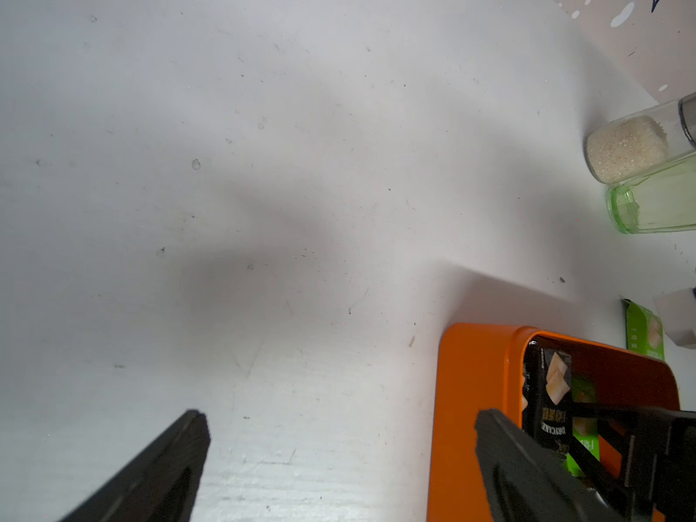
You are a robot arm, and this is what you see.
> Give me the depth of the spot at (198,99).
Approximately 16.5 cm.
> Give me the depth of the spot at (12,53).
Approximately 13.2 cm.
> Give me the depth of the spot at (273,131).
Approximately 18.1 cm.
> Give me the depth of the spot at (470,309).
Approximately 23.0 cm.
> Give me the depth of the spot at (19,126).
Approximately 13.0 cm.
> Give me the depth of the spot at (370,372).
Approximately 18.6 cm.
